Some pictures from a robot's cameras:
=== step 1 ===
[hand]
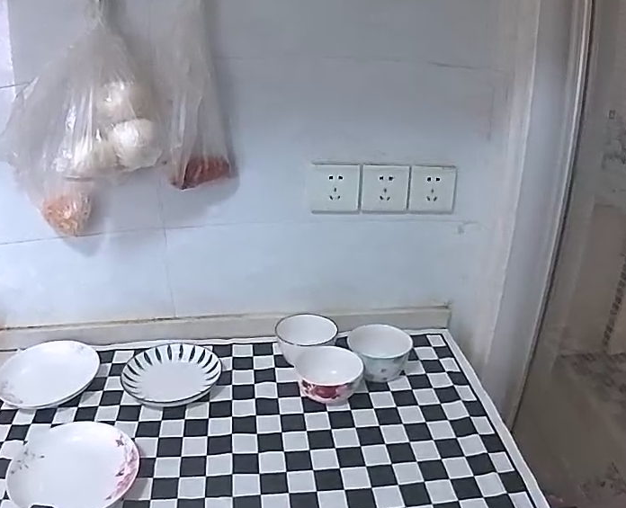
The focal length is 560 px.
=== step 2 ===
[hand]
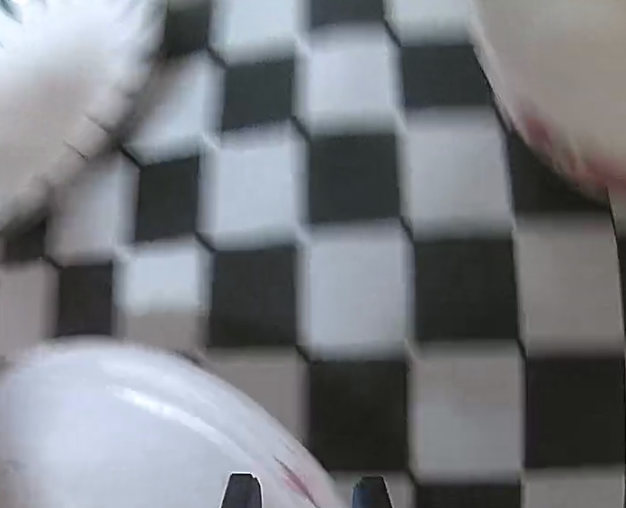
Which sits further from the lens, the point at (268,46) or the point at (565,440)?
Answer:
The point at (268,46) is further.
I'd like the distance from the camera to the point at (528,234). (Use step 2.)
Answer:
About 7.6 in from the camera.
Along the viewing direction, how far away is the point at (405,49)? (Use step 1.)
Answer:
Close to 35.0 in.
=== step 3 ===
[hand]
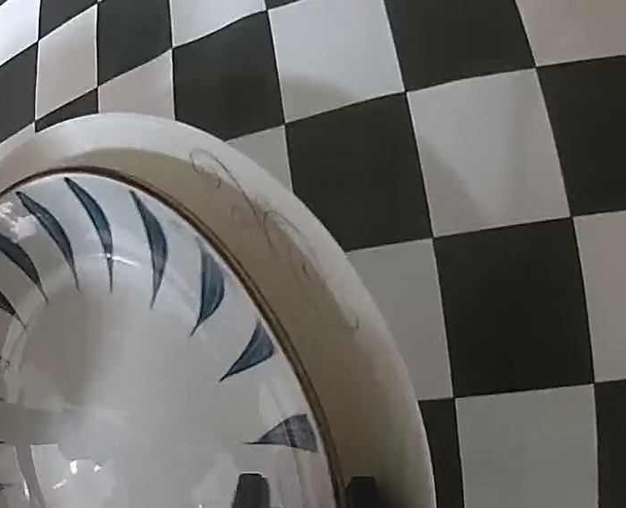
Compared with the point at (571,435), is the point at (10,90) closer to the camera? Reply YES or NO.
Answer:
NO.
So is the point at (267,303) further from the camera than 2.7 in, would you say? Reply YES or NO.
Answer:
YES.
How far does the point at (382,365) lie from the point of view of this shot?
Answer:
About 3.9 in from the camera.
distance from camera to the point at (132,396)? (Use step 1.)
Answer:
The depth is 34.9 in.
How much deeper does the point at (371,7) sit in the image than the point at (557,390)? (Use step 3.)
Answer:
My estimate is 1.2 in.
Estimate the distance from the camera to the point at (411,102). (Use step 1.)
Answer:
Roughly 36.6 in from the viewpoint.
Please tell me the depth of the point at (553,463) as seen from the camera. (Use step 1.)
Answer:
32.5 in from the camera.
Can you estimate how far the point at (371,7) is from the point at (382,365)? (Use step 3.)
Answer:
roughly 4.6 in
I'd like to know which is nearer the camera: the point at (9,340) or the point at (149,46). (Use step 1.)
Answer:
The point at (149,46) is closest.
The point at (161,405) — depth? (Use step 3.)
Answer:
The camera is 5.9 in from the point at (161,405).
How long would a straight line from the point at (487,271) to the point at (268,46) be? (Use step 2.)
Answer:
Best guess: 5.4 in.
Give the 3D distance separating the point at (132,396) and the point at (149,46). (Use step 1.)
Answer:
Somewhere around 23.0 in.
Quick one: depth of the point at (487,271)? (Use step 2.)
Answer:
About 7.6 in.
